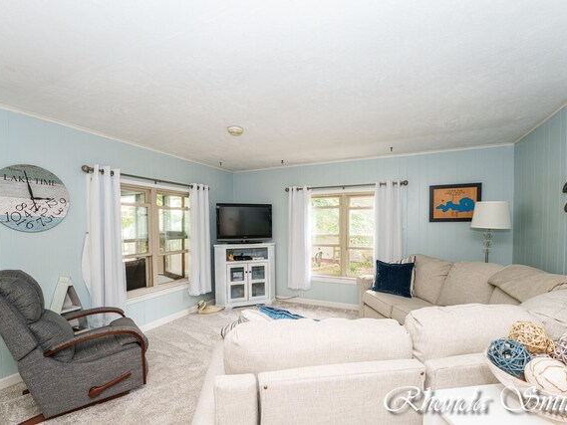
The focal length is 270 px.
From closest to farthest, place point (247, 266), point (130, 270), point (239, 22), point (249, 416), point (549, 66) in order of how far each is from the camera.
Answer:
point (249, 416)
point (239, 22)
point (549, 66)
point (130, 270)
point (247, 266)

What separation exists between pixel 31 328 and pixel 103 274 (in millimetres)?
1168

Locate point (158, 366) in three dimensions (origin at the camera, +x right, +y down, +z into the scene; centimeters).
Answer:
(-122, 151, 264)

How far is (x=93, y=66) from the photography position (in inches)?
66.9

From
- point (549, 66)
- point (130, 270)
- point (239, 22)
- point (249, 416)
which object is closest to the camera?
point (249, 416)

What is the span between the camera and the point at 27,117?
248cm

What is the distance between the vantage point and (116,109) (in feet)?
7.83

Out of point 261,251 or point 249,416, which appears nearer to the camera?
point 249,416

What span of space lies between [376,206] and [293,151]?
152 centimetres

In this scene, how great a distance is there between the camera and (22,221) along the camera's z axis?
243 cm

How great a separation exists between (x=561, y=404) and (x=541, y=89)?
223cm

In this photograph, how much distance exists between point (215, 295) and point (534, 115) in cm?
462

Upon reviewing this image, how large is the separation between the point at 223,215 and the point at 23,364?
120 inches

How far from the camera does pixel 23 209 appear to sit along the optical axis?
7.97ft

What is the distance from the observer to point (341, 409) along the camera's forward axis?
105cm

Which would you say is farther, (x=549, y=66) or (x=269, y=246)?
(x=269, y=246)

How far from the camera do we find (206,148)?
3.64 m

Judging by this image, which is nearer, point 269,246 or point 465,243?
point 465,243

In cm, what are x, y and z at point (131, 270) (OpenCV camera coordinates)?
(-205, 77, 362)

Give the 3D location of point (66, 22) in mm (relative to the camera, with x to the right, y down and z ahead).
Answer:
(-1064, -932, 1319)

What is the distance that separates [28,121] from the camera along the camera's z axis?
97.7 inches

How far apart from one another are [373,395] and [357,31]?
169 cm

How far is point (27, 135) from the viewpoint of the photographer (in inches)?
97.4
